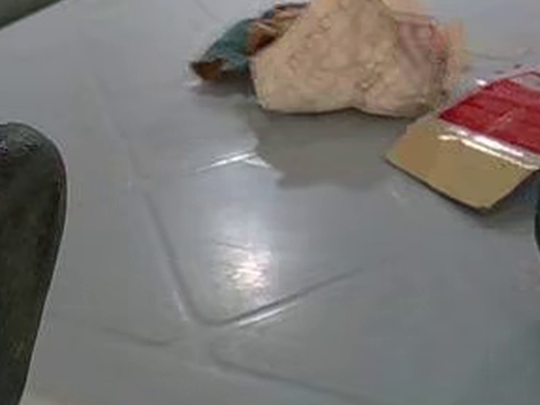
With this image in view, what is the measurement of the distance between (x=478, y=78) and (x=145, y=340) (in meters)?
0.299

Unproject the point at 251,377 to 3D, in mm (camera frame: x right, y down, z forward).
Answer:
(-6, 57, 260)

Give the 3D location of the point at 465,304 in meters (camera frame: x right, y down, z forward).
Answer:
(0.072, 0.037, 0.290)

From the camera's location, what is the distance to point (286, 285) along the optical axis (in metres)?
0.301

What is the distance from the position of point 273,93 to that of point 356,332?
17.1cm

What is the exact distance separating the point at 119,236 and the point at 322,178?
0.340ft

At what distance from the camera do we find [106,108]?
460mm

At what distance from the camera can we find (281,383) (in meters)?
0.258

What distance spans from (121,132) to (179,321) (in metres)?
0.174

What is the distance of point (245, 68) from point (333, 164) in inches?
4.83

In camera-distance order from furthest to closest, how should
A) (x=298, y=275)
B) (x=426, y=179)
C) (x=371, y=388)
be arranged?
(x=426, y=179) > (x=298, y=275) > (x=371, y=388)

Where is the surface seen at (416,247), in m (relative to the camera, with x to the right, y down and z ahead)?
(0.061, 0.018, 0.322)

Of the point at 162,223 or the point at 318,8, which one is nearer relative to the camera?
the point at 162,223

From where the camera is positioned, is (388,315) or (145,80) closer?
(388,315)

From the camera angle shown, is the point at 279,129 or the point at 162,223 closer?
the point at 162,223

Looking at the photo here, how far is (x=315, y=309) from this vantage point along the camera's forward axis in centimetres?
28.9

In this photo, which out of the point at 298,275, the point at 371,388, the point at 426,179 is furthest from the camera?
the point at 426,179

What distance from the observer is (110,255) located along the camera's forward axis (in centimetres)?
32.2

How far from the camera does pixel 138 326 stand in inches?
11.12

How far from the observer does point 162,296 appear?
0.974 ft

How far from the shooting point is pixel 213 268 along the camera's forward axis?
312 mm

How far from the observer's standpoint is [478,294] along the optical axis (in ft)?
0.965

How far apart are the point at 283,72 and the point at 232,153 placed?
51mm
